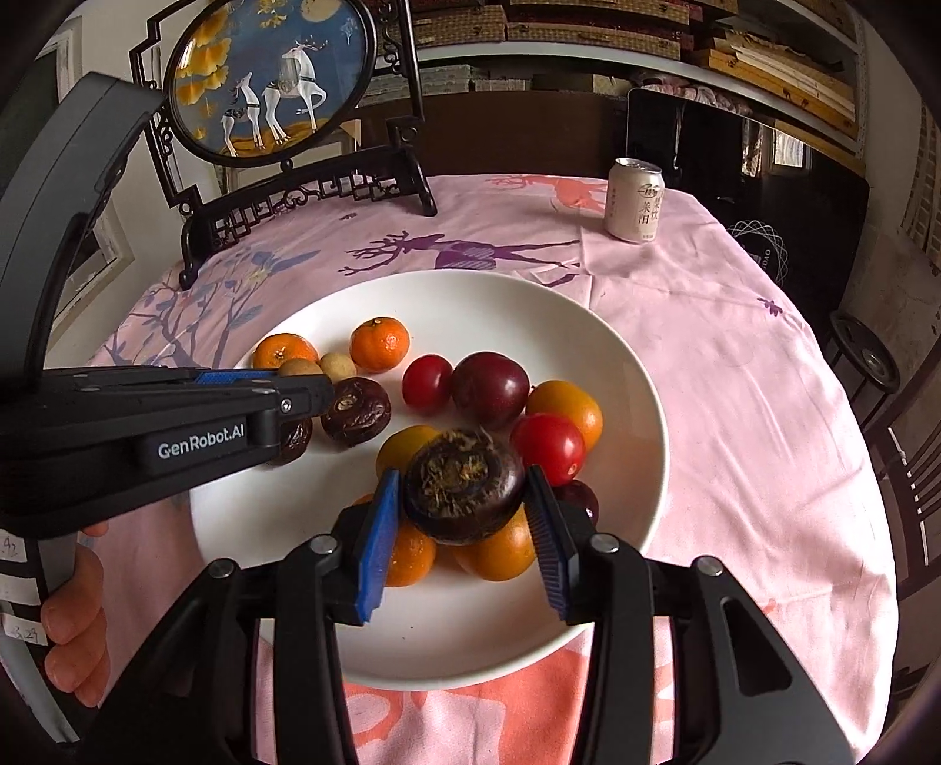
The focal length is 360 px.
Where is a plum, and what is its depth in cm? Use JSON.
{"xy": [491, 390], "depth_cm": 17.3}
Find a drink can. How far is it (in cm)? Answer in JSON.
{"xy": [636, 200], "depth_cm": 31.6}
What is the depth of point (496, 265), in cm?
31.8
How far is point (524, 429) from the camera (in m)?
0.143
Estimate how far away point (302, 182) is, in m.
0.419
